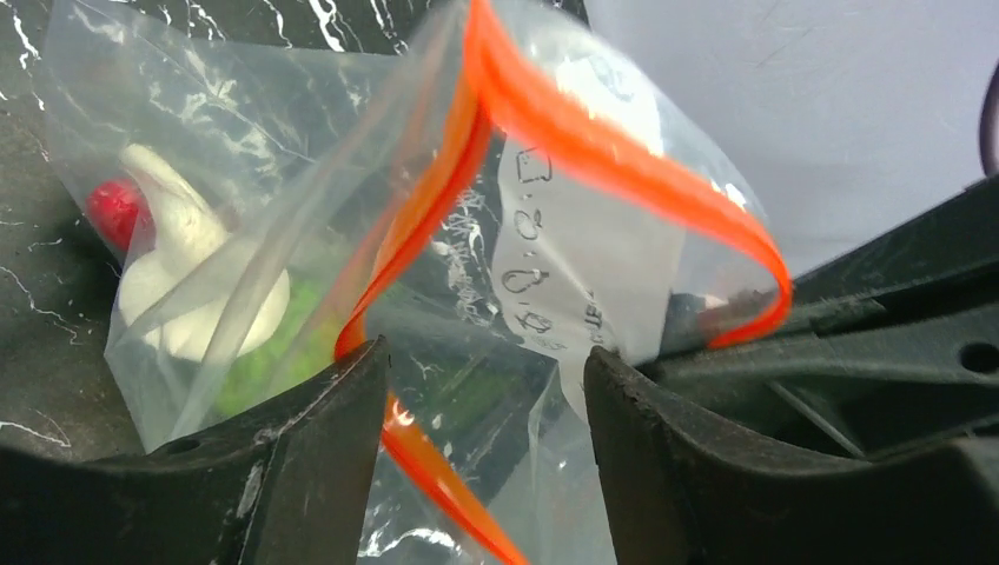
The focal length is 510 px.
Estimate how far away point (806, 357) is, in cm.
12.2
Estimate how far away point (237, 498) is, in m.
0.063
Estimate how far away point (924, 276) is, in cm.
13.1
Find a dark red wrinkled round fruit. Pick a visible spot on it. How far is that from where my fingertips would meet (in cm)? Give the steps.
Where the fingertips would meet: at (483, 351), depth ≈ 14.9 cm
Dark red wrinkled round fruit: at (116, 203), depth ≈ 25.0 cm
Forward = object depth - fingertip depth = 25.0 - 14.9 = 10.1 cm
Right of the fingertips ≈ -18.4 cm
Down from the fingertips ≈ -6.1 cm
Total distance = √(forward² + right² + down²) = √(10.1² + (-18.4)² + (-6.1)²) = 21.9 cm
